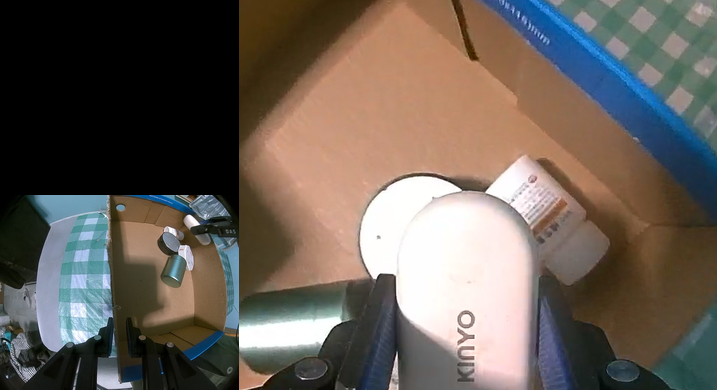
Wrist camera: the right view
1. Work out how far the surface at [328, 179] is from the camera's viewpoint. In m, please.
It's 0.224 m away.
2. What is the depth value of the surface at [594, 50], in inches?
It's about 4.2 in away.
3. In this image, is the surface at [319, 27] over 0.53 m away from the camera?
No.
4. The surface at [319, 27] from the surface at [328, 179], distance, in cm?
9.1 cm
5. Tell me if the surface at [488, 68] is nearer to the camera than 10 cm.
No.
